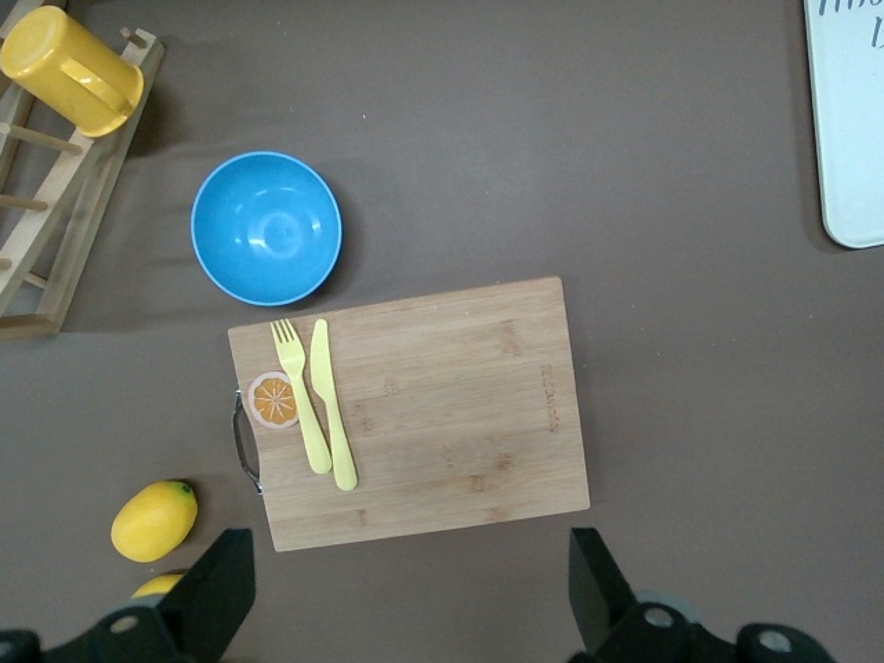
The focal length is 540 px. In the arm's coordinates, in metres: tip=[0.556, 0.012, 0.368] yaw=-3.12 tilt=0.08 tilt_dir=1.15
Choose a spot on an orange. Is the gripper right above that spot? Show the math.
Orange: at (271, 397)
Going straight down, the gripper lands at: (448, 343)
Offset right in the image: about -0.175 m
Offset up in the image: about -0.049 m
Image right, in the arm's axes = (cos(yaw), sin(yaw)) = (cos(-3.12), sin(-3.12)) = (-1.000, -0.022)
Image up, in the arm's axes = (-sin(yaw), cos(yaw)) = (0.022, -1.000)
Move = offset right * image right + offset up * image up = -0.175 * (-1.000, -0.022) + (-0.049) * (0.022, -1.000) = (0.174, 0.053) m
Goal = tip + move = (0.556, 0.012) + (0.174, 0.053) = (0.730, 0.065) m
Distance to move = sqrt(0.174^2 + 0.053^2) = 0.182 m
Lined up (within 0.02 m)? 0.182 >= 0.02, so no
